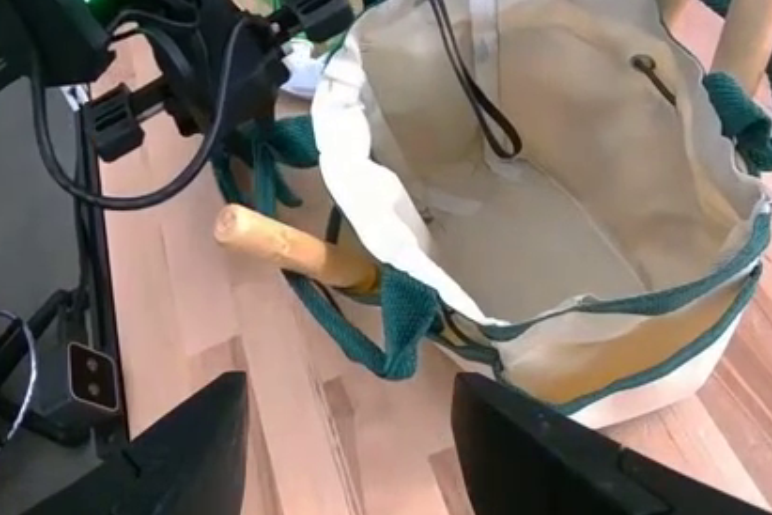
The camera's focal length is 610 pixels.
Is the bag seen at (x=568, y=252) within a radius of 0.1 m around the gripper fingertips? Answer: no
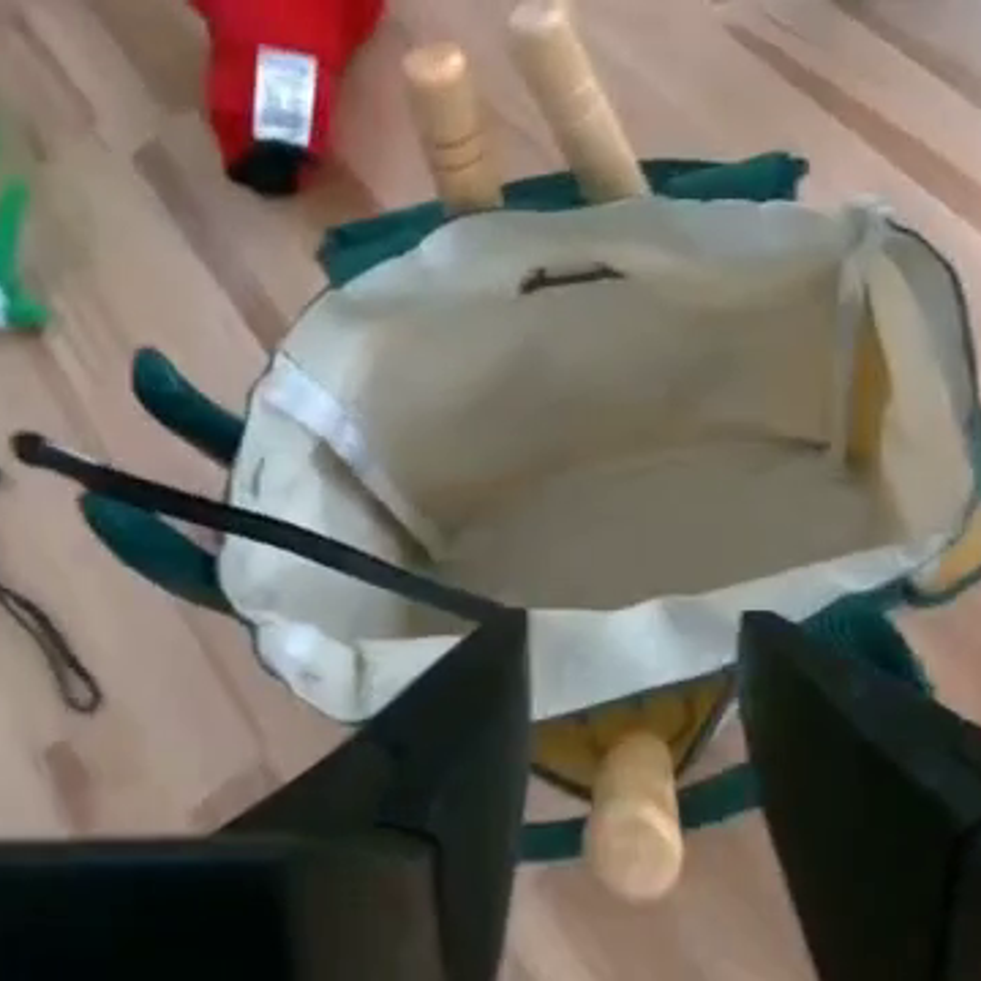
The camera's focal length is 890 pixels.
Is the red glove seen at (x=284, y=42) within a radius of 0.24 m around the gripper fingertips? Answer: no
